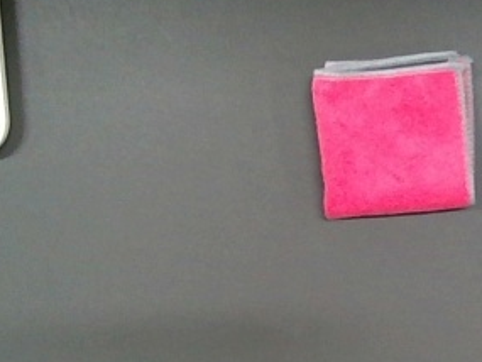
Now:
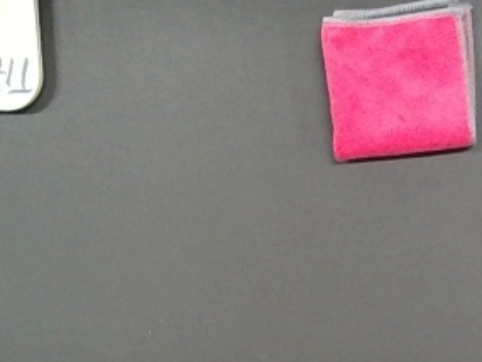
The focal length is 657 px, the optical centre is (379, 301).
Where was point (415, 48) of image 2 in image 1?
[411, 104]
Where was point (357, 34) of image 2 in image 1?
[351, 88]
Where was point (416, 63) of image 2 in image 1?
[413, 120]
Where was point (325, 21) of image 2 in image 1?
[316, 73]
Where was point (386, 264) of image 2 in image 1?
[378, 323]
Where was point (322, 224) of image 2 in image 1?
[311, 281]
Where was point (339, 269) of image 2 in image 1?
[329, 328]
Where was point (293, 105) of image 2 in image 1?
[281, 158]
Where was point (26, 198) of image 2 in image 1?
out of view
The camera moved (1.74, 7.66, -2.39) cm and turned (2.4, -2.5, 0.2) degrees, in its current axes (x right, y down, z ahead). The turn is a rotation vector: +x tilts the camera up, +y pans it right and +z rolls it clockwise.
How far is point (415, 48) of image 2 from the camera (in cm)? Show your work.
Same point in image 1: (411, 104)
Lens distortion: small
Without the rotation = (411, 104) rotated by (-2.4, 2.5, -0.2) degrees = (439, 133)
Disparity in y = 133 − 48 = 85 px
Pixels from centre = 133 − 301 = -168 px
Depth = (focal length × move down − pixels from centre × move ahead) / disparity = (657 × 7.66 − (-168) × (-2.39)) / 85 = (5032.62 − 401.52) / 85 = 4631.1 / 85 = 54.5 cm
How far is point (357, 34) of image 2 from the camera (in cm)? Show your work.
Same point in image 1: (351, 88)
Lens distortion: small
Without the rotation = (351, 88) rotated by (-2.4, 2.5, -0.2) degrees = (379, 118)
Disparity in y = 118 − 34 = 84 px
Pixels from centre = 118 − 301 = -183 px
Depth = (focal length × move down − pixels from centre × move ahead) / disparity = (657 × 7.66 − (-183) × (-2.39)) / 84 = (5032.62 − 437.37) / 84 = 4595.25 / 84 = 54.7 cm
